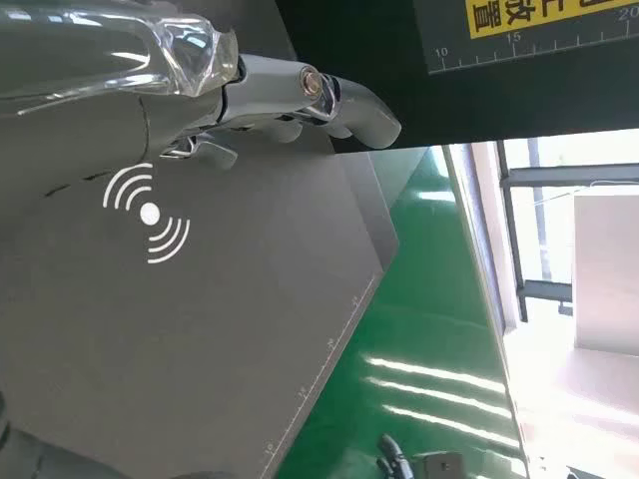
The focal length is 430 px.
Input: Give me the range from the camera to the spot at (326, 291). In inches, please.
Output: About 14 in
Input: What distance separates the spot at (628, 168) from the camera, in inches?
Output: About 100 in
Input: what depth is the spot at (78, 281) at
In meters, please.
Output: About 0.19 m
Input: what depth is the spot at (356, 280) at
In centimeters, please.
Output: About 40 cm
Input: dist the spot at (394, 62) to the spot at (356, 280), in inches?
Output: About 8 in
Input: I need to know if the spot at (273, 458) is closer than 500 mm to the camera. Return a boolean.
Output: True
